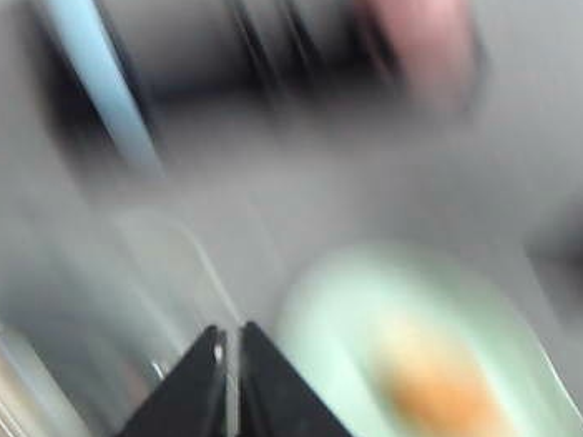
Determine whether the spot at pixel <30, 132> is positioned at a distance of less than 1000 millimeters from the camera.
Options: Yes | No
Yes
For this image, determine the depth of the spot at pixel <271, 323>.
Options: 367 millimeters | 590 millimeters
590 millimeters
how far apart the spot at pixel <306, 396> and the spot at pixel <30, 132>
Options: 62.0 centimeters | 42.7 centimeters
62.0 centimeters
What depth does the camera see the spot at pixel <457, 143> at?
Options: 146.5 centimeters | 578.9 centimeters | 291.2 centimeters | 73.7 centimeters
73.7 centimeters
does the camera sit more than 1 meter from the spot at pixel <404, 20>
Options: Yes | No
No
